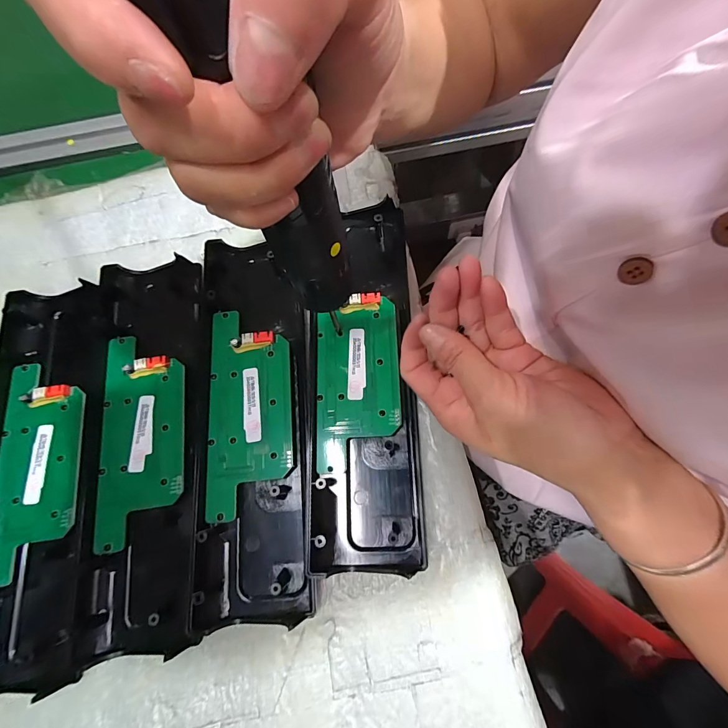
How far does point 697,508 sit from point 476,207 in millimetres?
993

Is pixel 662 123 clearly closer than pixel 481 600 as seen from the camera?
Yes

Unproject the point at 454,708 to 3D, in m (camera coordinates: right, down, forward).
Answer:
(0.048, 0.183, 0.193)

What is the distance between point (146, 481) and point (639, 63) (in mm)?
315

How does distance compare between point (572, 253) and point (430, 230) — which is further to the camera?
point (430, 230)

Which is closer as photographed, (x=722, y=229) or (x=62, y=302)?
(x=722, y=229)

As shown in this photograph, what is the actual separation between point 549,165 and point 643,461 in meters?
0.14

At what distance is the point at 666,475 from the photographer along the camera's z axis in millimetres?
173

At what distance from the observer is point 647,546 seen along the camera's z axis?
0.17 meters

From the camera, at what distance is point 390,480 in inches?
8.98

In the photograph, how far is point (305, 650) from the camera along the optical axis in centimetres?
20.7

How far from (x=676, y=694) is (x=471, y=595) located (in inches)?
14.52

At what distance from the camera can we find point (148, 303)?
0.28 m

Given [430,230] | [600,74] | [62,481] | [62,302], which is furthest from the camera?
[430,230]

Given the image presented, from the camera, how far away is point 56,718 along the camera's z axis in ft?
0.66

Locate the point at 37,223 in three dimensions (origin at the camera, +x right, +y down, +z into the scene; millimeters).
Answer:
(-274, -118, 305)

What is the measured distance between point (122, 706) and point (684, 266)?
13.55 inches

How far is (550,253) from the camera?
0.559 ft

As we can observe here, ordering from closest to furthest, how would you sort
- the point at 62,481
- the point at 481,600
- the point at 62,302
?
the point at 481,600 < the point at 62,481 < the point at 62,302

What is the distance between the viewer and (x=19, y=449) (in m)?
0.24

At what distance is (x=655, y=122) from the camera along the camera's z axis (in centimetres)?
12.3

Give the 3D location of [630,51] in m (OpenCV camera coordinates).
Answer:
(0.098, -0.114, 0.133)

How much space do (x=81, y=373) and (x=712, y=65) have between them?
1.155 feet
